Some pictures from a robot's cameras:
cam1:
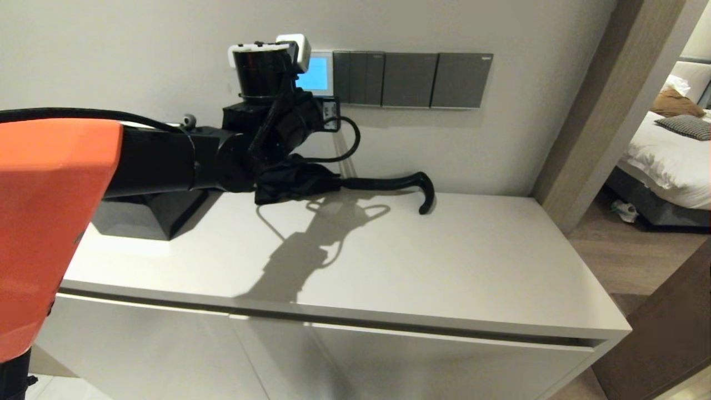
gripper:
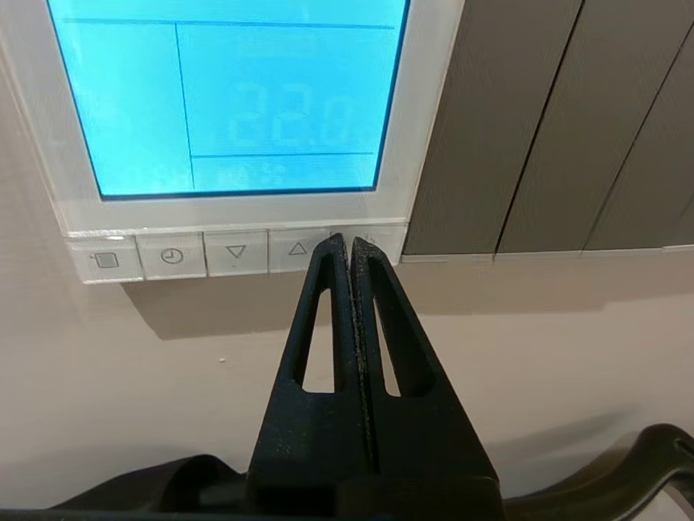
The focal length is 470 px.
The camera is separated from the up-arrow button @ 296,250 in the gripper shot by 0.123 metres.
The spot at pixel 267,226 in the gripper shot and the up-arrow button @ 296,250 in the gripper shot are 0.011 metres apart.
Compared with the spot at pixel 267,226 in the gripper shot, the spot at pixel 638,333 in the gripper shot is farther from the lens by 0.104 metres.
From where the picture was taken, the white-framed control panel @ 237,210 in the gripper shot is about 0.113 metres away.
